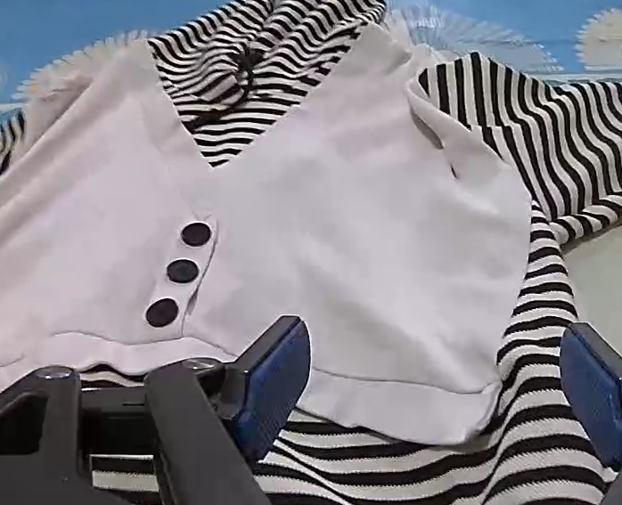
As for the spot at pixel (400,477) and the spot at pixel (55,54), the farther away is the spot at pixel (55,54).
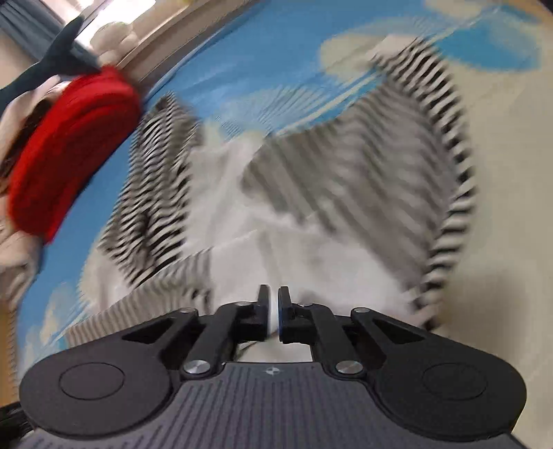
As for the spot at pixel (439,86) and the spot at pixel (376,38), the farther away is the spot at pixel (376,38).
